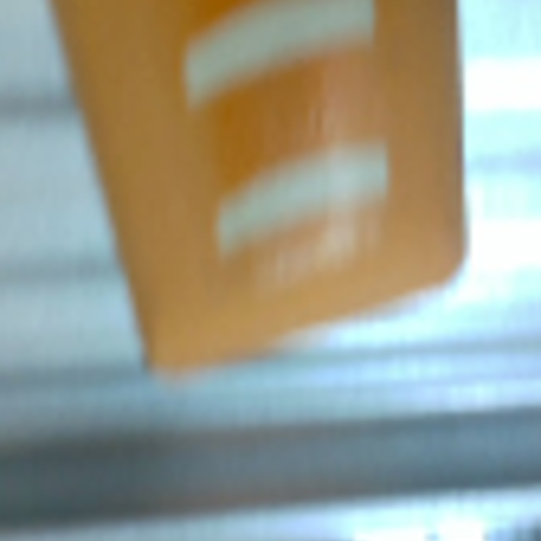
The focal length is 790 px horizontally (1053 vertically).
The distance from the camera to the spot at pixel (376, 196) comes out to 10.1 centimeters.
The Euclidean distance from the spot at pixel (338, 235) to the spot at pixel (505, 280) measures 6.5 centimeters.
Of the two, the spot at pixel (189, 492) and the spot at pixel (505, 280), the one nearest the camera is the spot at pixel (505, 280).
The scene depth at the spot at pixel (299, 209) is 10.0 centimeters.
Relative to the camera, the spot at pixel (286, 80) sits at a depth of 9.5 centimeters.
